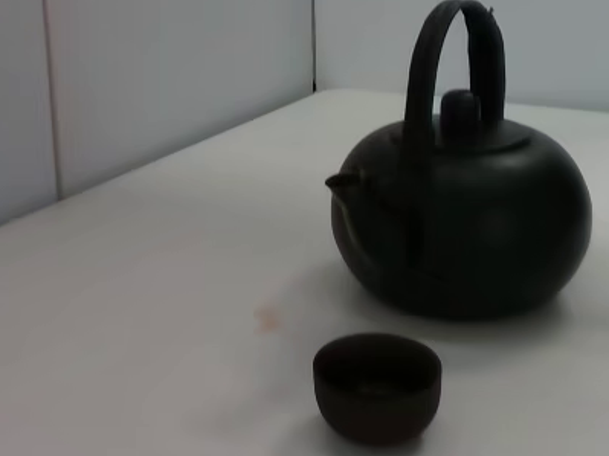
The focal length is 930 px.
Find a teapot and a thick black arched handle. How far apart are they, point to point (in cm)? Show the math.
Teapot: at (463, 206), depth ≈ 44.0 cm
Thick black arched handle: at (487, 54), depth ≈ 50.6 cm
Offset across the image ≈ 8.0 cm
Depth offset = 50.6 - 44.0 = 6.6 cm
Total distance = √(offset across the image² + depth offset²) = √(8.0² + 6.6²) = 10.4 cm
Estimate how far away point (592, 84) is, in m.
0.870
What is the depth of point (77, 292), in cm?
51.9
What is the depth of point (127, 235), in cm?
60.1
